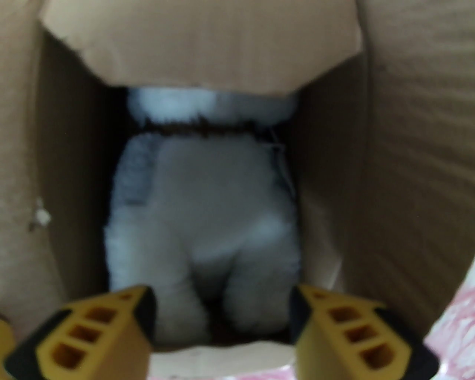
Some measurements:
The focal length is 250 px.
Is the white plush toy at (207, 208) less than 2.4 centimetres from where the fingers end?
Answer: no
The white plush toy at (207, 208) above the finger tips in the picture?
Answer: yes
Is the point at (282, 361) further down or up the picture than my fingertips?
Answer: down
